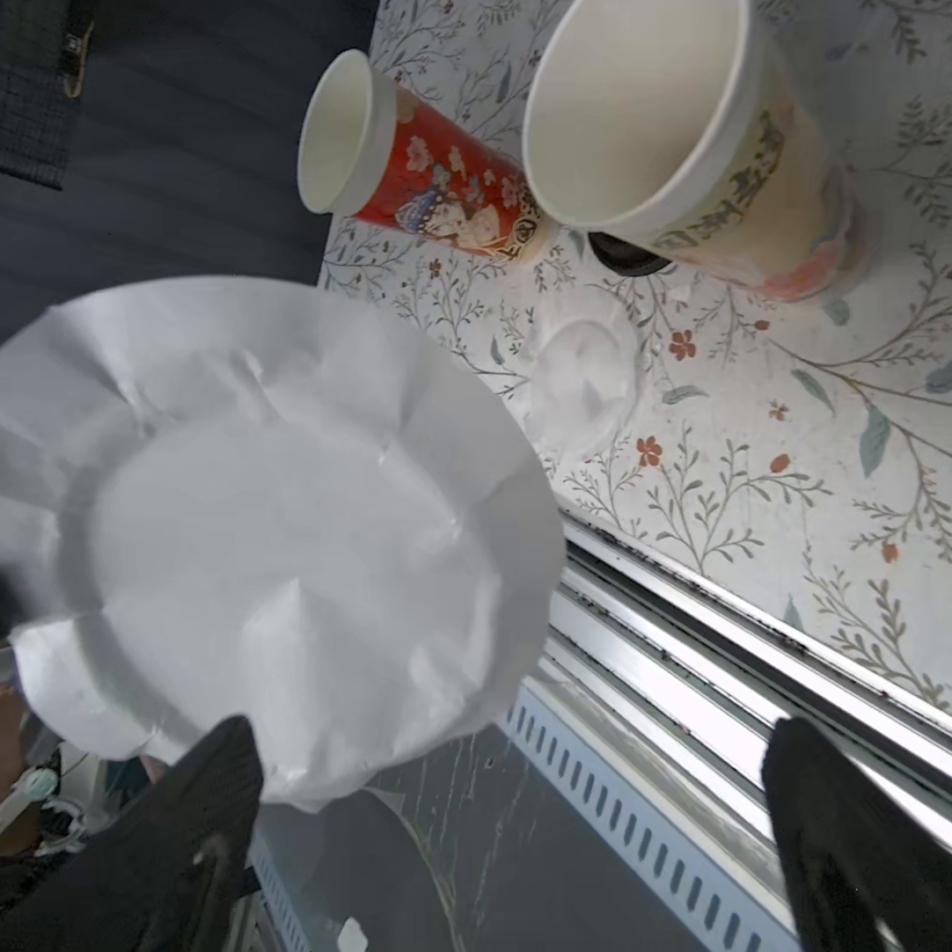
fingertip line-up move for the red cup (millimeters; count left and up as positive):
+74, +53
